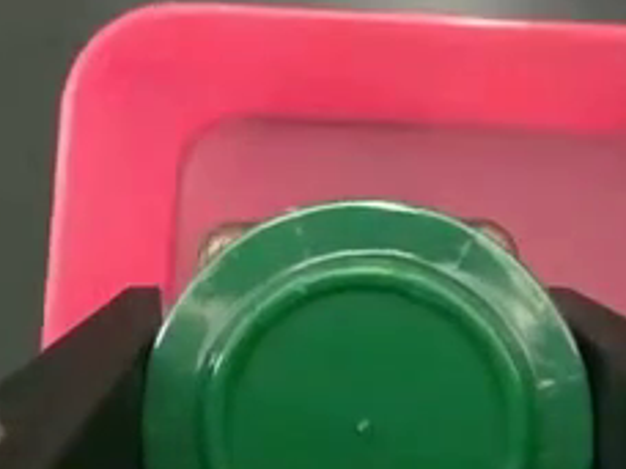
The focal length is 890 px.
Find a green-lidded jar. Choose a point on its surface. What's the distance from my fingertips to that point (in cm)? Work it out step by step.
Where the fingertips would meet: pixel (353, 325), depth ≈ 11.0 cm
Green-lidded jar: pixel (369, 412), depth ≈ 8.2 cm
Ahead = object depth − fingertip depth = 8.2 − 11.0 = -2.8 cm
Right of the fingertips ≈ -0.1 cm
Down from the fingertips ≈ 0.3 cm
Straight-line distance = √(ahead² + right² + down²) = √((-2.8)² + (-0.1)² + 0.3²) = 2.8 cm
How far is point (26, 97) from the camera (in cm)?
22.9
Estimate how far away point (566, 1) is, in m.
0.219
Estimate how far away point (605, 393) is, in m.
0.085
